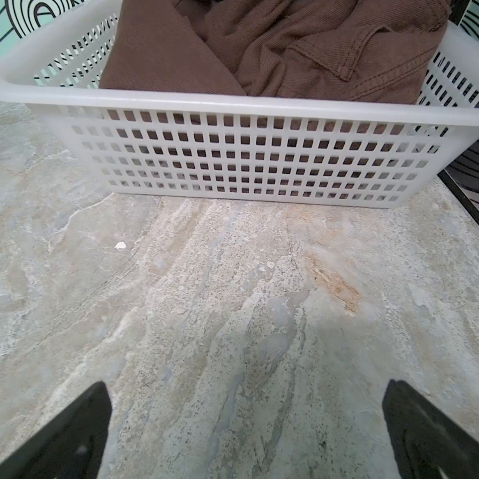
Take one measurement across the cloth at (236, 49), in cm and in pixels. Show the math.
Physical size ≈ 26.9 cm
Opposite edges: (113, 49), (435, 49)
Apparent size = 435 − 113 = 322 px
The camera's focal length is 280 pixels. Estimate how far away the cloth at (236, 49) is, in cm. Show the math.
Distance from the camera = focal length × physical size / apparent size = 280 × 26.9 / 322 = 23.4 cm
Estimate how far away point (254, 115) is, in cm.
15.8
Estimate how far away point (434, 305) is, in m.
0.200
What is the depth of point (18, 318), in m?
0.186
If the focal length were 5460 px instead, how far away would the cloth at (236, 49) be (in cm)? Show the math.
Distance from the camera = focal length × physical size / apparent size = 5460 × 26.9 / 322 = 456.1 cm
